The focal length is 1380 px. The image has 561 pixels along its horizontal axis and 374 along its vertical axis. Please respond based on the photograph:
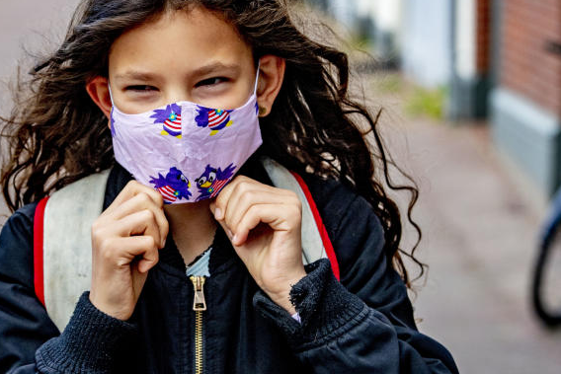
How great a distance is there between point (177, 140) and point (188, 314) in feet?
0.77

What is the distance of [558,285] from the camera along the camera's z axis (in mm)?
6059

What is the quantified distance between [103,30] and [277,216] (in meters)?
0.34

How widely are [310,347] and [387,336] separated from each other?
0.33 feet

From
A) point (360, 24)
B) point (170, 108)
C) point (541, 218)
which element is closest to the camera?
point (170, 108)

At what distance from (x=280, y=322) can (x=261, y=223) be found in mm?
130

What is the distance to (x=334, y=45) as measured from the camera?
2144 millimetres

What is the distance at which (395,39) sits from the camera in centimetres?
1363

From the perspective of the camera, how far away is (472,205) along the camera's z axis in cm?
805

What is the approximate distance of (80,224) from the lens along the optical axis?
1878 millimetres

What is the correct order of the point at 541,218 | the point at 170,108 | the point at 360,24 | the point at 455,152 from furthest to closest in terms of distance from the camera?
the point at 360,24 > the point at 455,152 > the point at 541,218 > the point at 170,108

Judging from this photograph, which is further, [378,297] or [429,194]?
[429,194]

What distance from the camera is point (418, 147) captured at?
30.8 feet

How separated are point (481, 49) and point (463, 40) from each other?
0.29 meters

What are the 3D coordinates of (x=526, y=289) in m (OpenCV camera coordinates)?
(1.13, 0.47, 6.46)

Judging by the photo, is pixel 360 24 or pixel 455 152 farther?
pixel 360 24

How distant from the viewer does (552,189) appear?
7.68 m

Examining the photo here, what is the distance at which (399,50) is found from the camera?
43.3 feet

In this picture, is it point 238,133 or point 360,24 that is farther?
point 360,24

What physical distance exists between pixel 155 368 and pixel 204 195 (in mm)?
243

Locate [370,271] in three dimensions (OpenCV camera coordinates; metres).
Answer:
(0.12, 0.12, 1.91)

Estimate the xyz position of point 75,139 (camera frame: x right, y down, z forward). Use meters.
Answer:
(-0.31, -0.07, 2.07)

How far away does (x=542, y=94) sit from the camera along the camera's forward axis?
8.07 m
